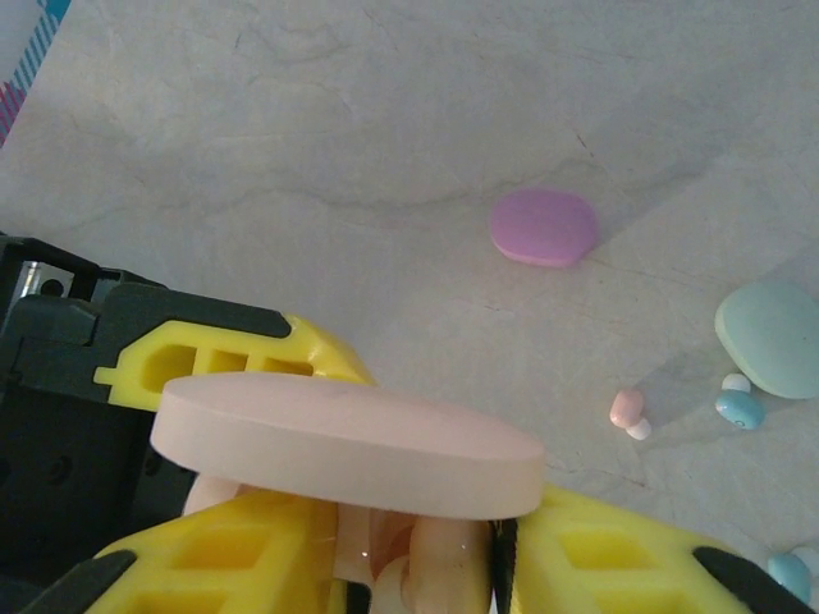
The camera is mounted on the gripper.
Question: How far do I shift left or right to line up with the mint case near (774,338) (centimetres)? No need to be exact.
Answer: 17 cm to the right or so.

Question: Quick one: lateral offset from the jaws to the blue earbud near (740,409) (centimetres)? No need to be exact.
Answer: 16 cm to the right.

Question: Is the purple case near (544,227) within a radius of 10 cm around the gripper fingertips? (yes/no)
Answer: No.

Question: Compute the displacement from the fingertips to the lid near (346,441) in the end-effector frame. (in centimetres) No need to be exact.
Answer: 1 cm to the left, 3 cm up and 2 cm back to reach the lid near (346,441).

Question: How far in front of the tool tip does the loose pink earbud near (627,409) sit along the gripper's pointing direction, ignoring sideways offset (centimetres)? No need to be exact.
Answer: Around 15 cm forward.

Question: Could you tell me how far to the left or right the loose pink earbud near (627,409) is from the fingers (centimetres)? No need to be exact.
Answer: Best guess: 12 cm to the right.

